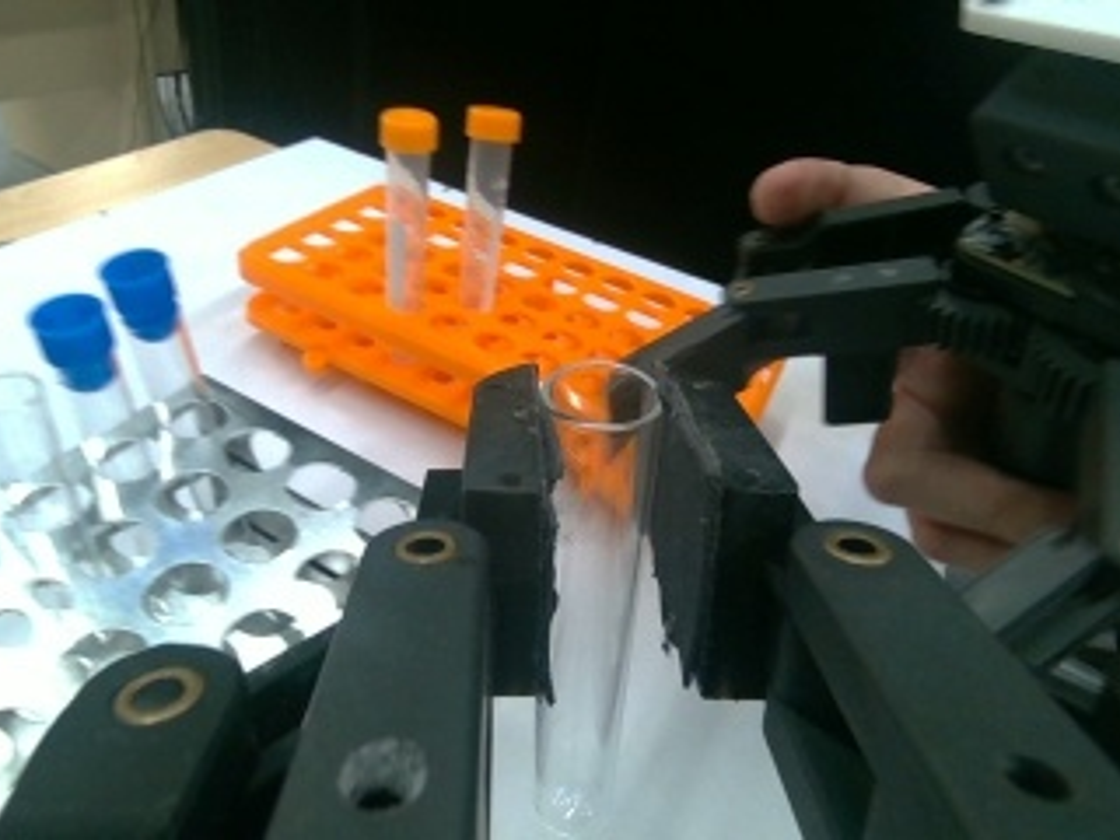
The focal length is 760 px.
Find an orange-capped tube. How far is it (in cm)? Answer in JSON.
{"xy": [407, 124], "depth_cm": 28.6}
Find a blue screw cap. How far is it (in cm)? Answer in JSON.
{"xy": [134, 271], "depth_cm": 18.6}
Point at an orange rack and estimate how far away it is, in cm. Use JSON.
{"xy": [575, 309], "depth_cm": 35.7}
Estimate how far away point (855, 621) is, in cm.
6.2
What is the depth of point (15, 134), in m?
1.91
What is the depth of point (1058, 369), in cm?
15.8
